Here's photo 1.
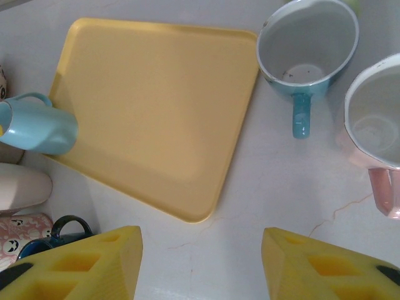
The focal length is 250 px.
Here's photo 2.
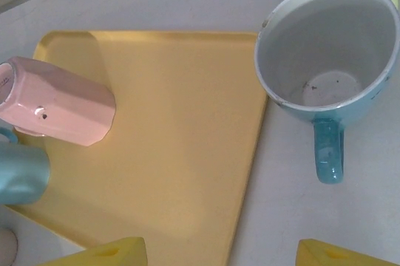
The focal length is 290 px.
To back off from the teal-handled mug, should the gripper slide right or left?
left
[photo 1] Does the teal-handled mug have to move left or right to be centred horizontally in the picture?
right
